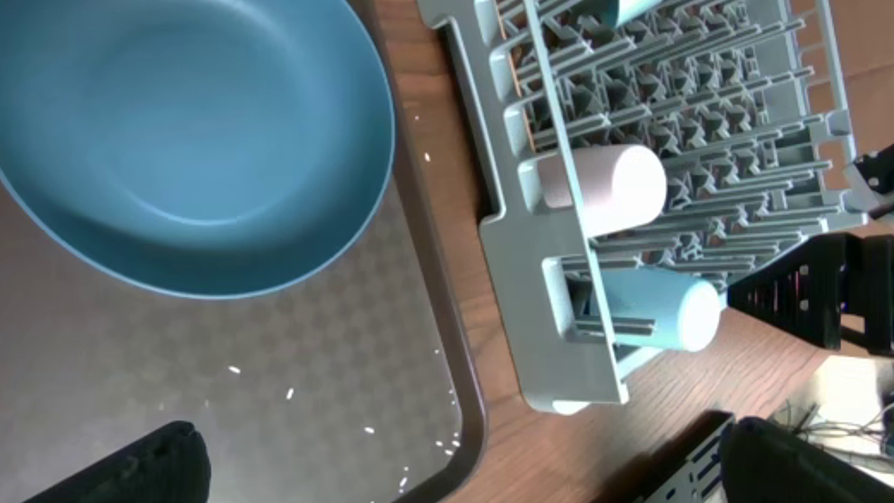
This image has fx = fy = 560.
hmm, the brown tray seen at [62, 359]... left of my hand or right? Reply in plain English.
The lateral correction needed for the brown tray is to the left.
How far forward must the end effector still travel before its fingertips come level with the brown tray? A rough figure will do. Reply in plain English.
The fingertips would come level with the brown tray after a forward move of 0.16 m.
